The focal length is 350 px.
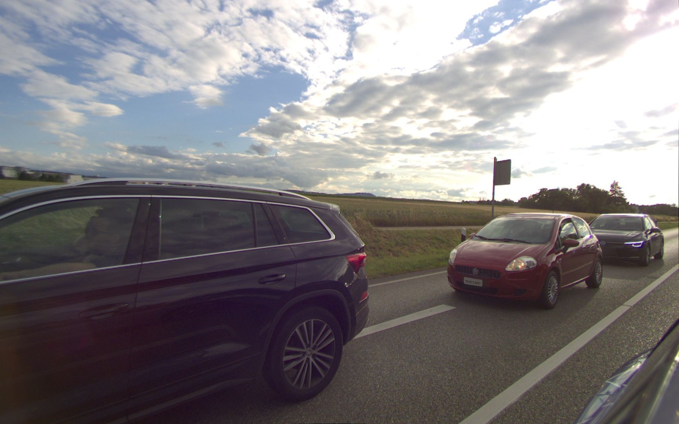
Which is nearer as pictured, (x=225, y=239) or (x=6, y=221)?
(x=6, y=221)

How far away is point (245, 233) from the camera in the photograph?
2.75 m

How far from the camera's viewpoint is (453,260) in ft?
20.7

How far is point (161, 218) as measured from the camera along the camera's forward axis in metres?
2.31

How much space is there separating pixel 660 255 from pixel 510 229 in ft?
27.1

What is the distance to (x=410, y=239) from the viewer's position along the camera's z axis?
1485cm

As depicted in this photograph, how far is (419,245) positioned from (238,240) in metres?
12.7

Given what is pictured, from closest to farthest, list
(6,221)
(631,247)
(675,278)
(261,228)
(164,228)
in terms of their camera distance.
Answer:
1. (6,221)
2. (164,228)
3. (261,228)
4. (675,278)
5. (631,247)

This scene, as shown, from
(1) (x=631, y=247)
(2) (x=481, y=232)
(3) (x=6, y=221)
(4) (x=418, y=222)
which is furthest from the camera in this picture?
(4) (x=418, y=222)

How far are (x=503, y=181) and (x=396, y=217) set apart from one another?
24.0ft

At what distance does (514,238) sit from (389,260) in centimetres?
392

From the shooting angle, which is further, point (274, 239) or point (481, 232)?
point (481, 232)

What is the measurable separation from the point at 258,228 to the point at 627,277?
8.98 meters

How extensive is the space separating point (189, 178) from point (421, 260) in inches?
350

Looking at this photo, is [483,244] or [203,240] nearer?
[203,240]

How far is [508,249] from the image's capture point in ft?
18.5

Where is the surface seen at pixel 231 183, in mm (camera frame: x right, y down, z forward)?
(-821, -190, 2777)

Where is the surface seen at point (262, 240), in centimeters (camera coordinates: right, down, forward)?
(-56, 24, 270)

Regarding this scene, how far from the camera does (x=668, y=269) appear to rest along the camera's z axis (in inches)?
360

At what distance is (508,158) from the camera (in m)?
14.5

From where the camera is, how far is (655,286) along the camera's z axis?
7040mm

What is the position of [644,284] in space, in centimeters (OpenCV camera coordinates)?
(626, 150, 709)

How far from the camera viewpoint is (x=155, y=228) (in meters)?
2.16
